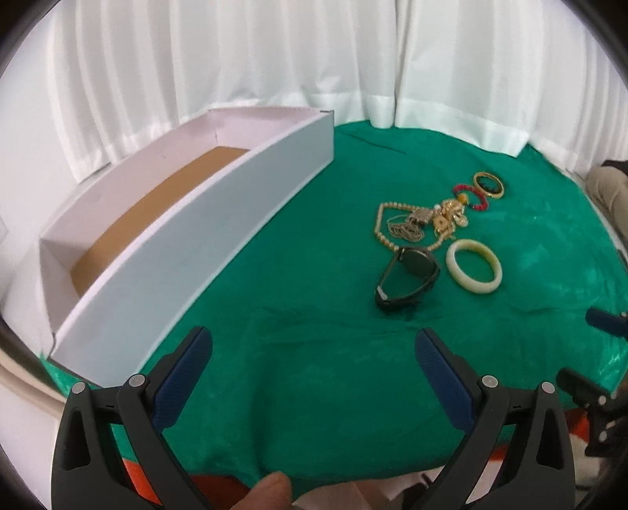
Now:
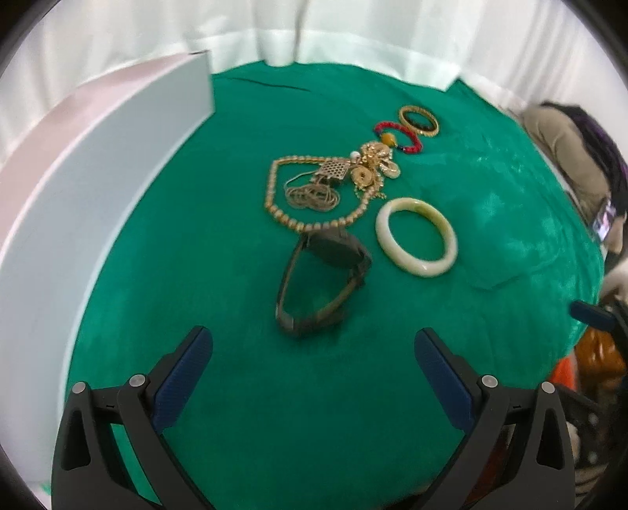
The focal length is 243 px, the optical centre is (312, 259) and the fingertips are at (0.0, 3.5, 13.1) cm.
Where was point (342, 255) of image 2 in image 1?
[422, 266]
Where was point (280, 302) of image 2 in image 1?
[381, 284]
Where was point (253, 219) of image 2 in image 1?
[365, 239]
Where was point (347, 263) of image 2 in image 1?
[424, 273]
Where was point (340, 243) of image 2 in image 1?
[422, 255]
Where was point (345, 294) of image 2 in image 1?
[421, 288]
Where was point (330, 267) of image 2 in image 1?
[412, 275]
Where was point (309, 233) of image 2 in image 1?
[403, 249]
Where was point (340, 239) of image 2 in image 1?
[422, 253]
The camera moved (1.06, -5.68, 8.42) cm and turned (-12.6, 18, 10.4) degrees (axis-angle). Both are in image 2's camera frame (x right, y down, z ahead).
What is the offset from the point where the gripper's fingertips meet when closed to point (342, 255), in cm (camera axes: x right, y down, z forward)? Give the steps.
Same point in image 1: (422, 266)
Lens distortion: small
Corrected for the turn = (422, 266) rotated by (12.6, -18, -10.4) degrees = (336, 201)
Disparity in y = 201 - 255 = -54 px
Pixels from centre = 201 - 259 = -58 px
Depth = (focal length · move down - pixels from centre · move ahead) / disparity = (243 · (-5.68) - (-58) · 8.42) / (-54) = (-1380.24 - (-488.36)) / (-54) = -891.88 / (-54) = 16.5 cm
Right of the camera = (x - centre x) · depth / focal length = (342 - 312) · 16.5 / 243 = 2.0 cm
Down from the camera = (y - centre y) · depth / focal length = (255 - 259) · 16.5 / 243 = -0.3 cm
Offset = (right, down, depth) - fingertips = (2.0, -0.3, 16.5) - (0.0, 3.5, 13.1) = (2.0, -3.8, 3.4) cm
Is that point where the fingertips would close? no
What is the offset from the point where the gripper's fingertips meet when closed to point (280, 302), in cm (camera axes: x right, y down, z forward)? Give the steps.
Same point in image 1: (381, 284)
Lens distortion: small
Corrected for the turn = (381, 284) rotated by (12.6, -18, -10.4) degrees = (302, 225)
Disparity in y = 225 - 302 = -77 px
Pixels from centre = 225 - 259 = -34 px
Depth = (focal length · move down - pixels from centre · move ahead) / disparity = (243 · (-5.68) - (-34) · 8.42) / (-77) = (-1380.24 - (-286.28)) / (-77) = -1093.96 / (-77) = 14.2 cm
Right of the camera = (x - centre x) · depth / focal length = (280 - 312) · 14.2 / 243 = -1.9 cm
Down from the camera = (y - centre y) · depth / focal length = (302 - 259) · 14.2 / 243 = 2.5 cm
Offset = (right, down, depth) - fingertips = (-1.9, 2.5, 14.2) - (0.0, 3.5, 13.1) = (-1.9, -1.0, 1.1) cm
Is that point where the fingertips would close? maybe
